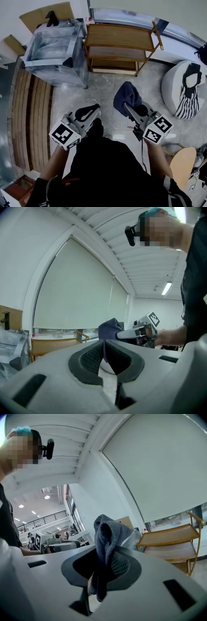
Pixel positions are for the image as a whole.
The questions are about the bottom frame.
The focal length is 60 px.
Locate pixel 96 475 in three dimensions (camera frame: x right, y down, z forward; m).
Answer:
(-0.160, -0.936, 1.176)

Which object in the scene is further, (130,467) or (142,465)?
(130,467)

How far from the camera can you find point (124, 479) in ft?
3.189

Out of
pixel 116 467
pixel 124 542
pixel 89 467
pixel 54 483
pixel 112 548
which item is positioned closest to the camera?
pixel 112 548

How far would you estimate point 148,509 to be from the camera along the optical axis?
32.34 inches

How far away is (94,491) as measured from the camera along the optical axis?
4.680 feet

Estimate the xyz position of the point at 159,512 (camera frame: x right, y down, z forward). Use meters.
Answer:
(0.827, -0.068, 0.697)

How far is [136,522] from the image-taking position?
33.28 inches

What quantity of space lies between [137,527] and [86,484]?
1670 millimetres

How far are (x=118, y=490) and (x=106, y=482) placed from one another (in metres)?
0.319

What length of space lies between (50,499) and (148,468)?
325.62 inches

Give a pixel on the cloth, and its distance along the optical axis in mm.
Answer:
(106, 547), 89 mm

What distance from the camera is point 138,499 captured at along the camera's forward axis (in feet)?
3.006

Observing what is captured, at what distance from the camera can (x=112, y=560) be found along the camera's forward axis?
3.35 inches

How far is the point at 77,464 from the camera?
1.375 m

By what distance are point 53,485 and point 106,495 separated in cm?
170.2

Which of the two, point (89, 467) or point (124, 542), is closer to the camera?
point (124, 542)

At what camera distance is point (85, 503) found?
2008 mm
